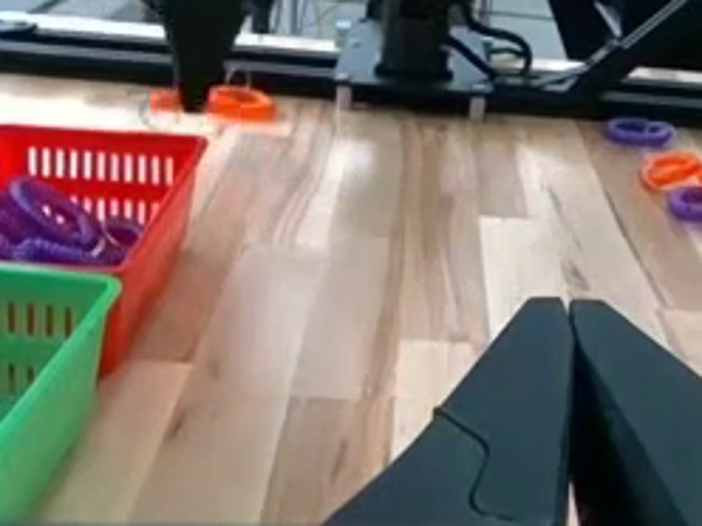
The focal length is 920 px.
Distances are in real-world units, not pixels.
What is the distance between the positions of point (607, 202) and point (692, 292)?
12.2 centimetres

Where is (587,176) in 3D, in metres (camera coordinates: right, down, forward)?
(0.168, -0.061, 0.632)

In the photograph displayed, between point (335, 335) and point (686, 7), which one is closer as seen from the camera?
point (335, 335)

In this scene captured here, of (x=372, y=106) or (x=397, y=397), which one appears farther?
(x=372, y=106)

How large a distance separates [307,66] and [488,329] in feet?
1.304

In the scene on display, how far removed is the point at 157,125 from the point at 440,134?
8.19 inches

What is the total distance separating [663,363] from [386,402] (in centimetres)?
31.5

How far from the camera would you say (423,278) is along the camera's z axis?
49.3 centimetres

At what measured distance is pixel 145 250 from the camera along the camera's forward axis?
415 millimetres

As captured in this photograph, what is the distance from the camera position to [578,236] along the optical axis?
54.7 centimetres

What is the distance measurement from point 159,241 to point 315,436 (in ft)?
0.425

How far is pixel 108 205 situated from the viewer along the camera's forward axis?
1.677ft

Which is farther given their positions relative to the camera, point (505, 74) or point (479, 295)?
point (505, 74)

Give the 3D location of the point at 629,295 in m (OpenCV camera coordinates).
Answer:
(0.152, 0.018, 0.485)

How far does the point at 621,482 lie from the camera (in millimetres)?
78

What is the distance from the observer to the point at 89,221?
481 millimetres

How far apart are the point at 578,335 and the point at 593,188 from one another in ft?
1.774

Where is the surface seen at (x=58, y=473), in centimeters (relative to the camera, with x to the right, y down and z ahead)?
(-10.3, 7.5, 35.5)

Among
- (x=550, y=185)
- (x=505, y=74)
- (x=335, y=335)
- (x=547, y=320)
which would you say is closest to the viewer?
(x=547, y=320)

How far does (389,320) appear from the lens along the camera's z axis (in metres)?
0.454

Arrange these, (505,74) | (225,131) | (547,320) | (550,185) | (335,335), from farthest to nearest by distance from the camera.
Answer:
(505,74) → (225,131) → (550,185) → (335,335) → (547,320)

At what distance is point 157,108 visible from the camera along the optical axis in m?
0.729

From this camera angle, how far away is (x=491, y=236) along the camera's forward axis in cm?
54.3
